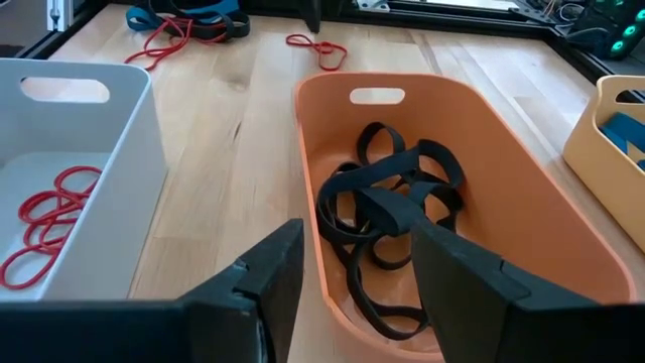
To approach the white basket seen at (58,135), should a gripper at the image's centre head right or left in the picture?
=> left
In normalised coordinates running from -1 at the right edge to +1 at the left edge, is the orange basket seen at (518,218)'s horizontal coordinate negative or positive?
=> negative
